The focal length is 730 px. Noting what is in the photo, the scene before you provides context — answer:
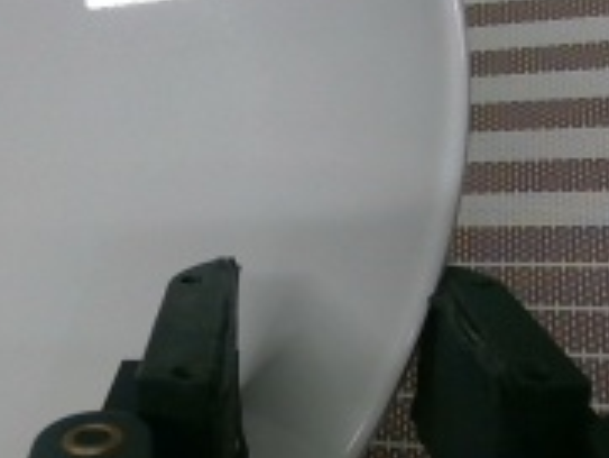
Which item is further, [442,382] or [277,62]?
[277,62]

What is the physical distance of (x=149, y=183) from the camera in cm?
12.9

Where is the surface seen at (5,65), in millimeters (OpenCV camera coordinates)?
(-64, -35, 155)

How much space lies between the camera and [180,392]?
0.070m

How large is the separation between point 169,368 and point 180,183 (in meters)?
0.059

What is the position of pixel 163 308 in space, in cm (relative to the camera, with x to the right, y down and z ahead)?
(-1.7, 0.9, 8.4)

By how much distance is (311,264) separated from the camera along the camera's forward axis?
0.103 m

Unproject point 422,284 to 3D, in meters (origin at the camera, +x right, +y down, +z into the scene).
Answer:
(0.015, 0.007, 0.093)

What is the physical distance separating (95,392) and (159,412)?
0.153 ft

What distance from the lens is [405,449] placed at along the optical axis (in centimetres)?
17.6

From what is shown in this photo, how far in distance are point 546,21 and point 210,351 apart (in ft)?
0.664

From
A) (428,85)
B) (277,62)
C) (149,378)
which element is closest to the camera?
(149,378)

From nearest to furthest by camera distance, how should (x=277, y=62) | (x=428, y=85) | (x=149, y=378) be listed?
(x=149, y=378) → (x=428, y=85) → (x=277, y=62)

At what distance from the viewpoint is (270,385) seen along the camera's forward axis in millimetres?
94

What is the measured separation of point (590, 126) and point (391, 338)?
0.487 ft

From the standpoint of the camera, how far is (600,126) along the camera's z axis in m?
0.214

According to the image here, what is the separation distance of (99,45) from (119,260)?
48 millimetres

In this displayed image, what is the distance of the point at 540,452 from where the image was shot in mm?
73

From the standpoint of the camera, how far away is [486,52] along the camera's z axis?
24.0 cm

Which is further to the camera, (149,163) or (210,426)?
(149,163)

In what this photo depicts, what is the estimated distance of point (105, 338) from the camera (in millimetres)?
118

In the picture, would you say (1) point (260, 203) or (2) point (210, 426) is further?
(1) point (260, 203)

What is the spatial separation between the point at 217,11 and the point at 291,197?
44 mm
